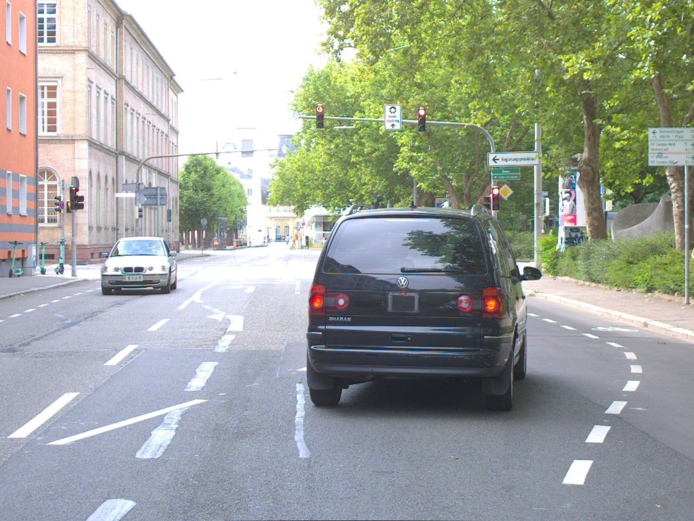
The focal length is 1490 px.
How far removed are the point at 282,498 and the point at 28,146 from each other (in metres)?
42.2

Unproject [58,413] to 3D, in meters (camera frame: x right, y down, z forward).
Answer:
(-2.43, 1.28, 12.52)

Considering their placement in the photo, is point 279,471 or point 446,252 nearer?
point 279,471

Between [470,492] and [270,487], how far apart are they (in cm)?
119

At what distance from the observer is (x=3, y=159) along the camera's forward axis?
149 ft

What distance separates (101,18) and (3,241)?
2743 cm

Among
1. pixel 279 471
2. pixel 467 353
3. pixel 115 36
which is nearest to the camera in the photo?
pixel 279 471

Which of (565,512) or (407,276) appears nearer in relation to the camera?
(565,512)

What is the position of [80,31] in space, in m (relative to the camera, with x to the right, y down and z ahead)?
(-12.57, -10.72, 70.17)

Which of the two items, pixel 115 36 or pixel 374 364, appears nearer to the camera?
pixel 374 364

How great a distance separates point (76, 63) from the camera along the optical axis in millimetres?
70142

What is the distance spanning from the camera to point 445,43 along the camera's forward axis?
156 ft

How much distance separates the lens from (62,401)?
525 inches

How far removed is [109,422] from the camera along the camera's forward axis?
471 inches

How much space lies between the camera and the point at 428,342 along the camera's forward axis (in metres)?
11.8

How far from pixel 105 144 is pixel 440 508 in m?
65.5

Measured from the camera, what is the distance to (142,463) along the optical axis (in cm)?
988

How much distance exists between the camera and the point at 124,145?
7840 cm

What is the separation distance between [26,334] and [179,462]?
13.5 m

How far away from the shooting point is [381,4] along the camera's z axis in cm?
3916

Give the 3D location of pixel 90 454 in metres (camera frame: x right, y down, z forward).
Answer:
(-1.77, 1.33, 10.26)

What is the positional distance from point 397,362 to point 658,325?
47.9 feet

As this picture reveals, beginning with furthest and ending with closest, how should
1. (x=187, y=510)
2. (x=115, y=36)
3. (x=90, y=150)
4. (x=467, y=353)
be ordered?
(x=115, y=36) > (x=90, y=150) > (x=467, y=353) > (x=187, y=510)
